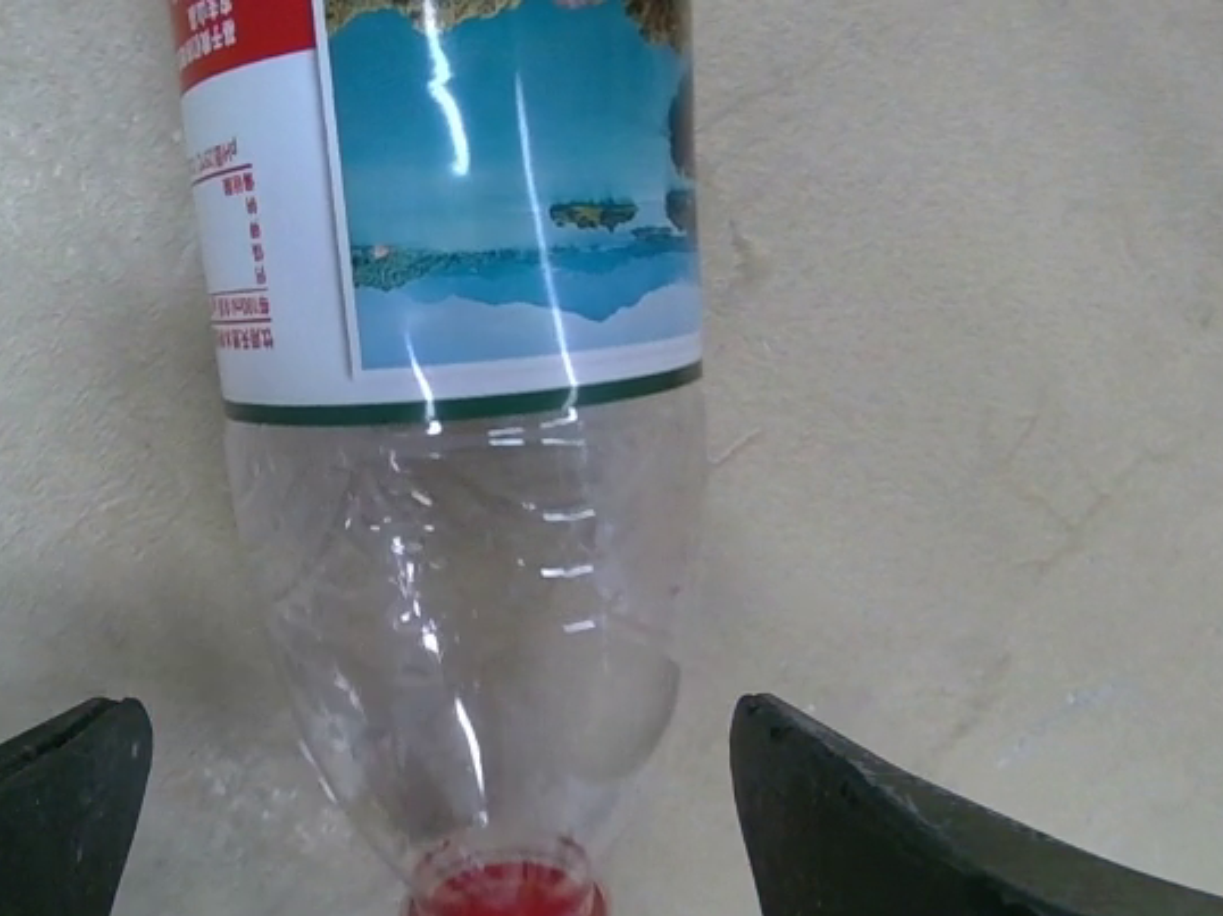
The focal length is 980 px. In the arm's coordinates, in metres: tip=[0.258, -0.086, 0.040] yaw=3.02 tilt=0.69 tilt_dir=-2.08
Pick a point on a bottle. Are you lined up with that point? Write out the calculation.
Bottle: at (439, 146)
Where the gripper would land if lowered vertically: (436, 713)
Offset right in the picture ≈ -0.008 m
Offset up in the picture ≈ 0.075 m
Picture right, in the arm's axes = (cos(yaw), sin(yaw)) = (cos(3.02), sin(3.02)) = (-0.993, 0.121)
Picture up, in the arm's axes = (-sin(yaw), cos(yaw)) = (-0.121, -0.993)
Move = offset right · picture right + offset up · picture up = -0.008 · (-0.993, 0.121) + 0.075 · (-0.121, -0.993) = (-0.001, -0.075) m
New position = tip + move = (0.258, -0.086) + (-0.001, -0.075) = (0.257, -0.161) m
Length of the move = √((-0.001)² + (-0.075)²) = 0.075 m
Lined up (within 0.02 m)? 0.075 ≥ 0.02, so no
